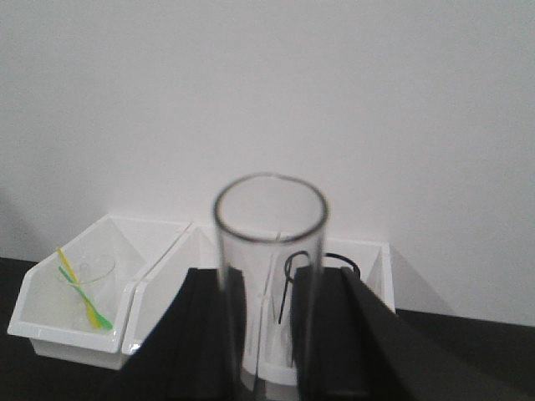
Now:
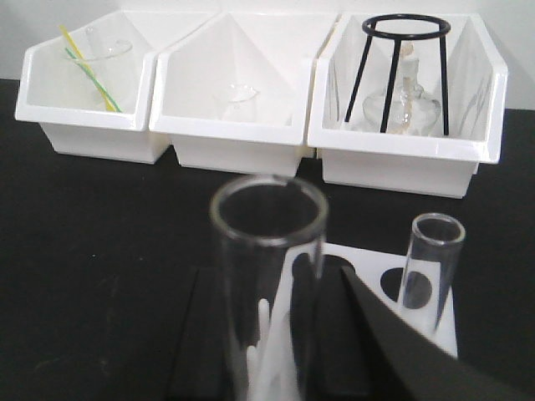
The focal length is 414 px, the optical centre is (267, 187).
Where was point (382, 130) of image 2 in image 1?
hidden
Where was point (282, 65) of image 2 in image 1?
hidden
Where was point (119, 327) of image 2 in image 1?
out of view
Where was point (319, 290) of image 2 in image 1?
on the gripper
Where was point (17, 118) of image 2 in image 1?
[9, 333]
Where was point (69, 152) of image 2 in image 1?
[50, 357]
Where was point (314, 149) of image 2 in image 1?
hidden
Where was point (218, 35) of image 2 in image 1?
[187, 249]
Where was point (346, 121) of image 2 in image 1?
hidden
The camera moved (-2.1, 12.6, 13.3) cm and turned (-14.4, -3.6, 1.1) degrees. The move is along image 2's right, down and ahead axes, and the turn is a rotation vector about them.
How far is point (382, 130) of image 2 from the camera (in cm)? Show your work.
Same point in image 1: hidden, so can't triangulate
Depth ≈ 40.3 cm
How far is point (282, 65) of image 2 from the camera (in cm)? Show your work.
Same point in image 1: hidden, so can't triangulate
Depth ≈ 56.8 cm
